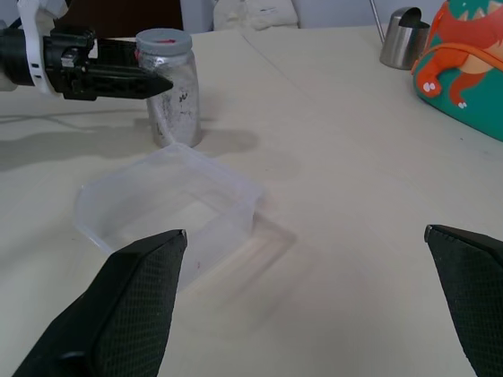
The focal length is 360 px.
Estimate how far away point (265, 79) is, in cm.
54.9
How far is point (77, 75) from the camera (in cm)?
30.6
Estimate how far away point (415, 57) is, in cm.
62.8
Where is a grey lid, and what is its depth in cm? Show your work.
Position in the image: (166, 42)
Endpoints: (136, 42), (192, 42)
Apparent span = 192 - 136 = 56 px
Physical span: about 4.9 cm
Distance = focal length * physical span / apparent span = 360 * 4.9 / 56 = 31.5 cm
